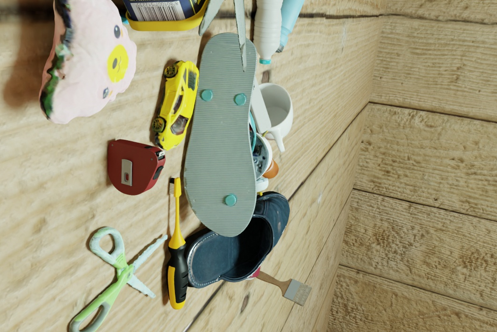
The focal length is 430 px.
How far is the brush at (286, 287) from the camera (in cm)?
92.6
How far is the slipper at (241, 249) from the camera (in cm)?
69.6
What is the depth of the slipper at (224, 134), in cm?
58.6
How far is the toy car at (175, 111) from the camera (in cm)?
50.3
